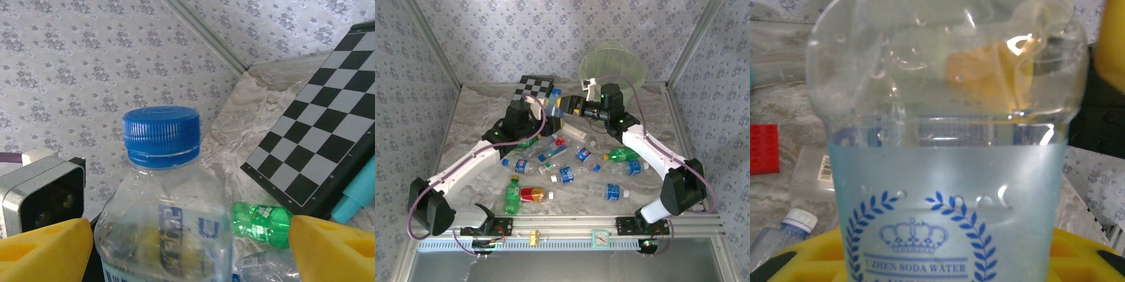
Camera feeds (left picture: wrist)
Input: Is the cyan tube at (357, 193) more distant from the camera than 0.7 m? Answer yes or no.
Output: no
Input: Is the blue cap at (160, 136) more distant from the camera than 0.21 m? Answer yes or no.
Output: no
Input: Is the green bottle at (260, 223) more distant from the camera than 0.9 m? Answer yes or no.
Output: no
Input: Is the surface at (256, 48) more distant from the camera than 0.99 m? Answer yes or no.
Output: no
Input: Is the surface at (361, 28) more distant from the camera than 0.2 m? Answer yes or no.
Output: yes
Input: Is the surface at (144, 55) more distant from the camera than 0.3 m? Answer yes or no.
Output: yes
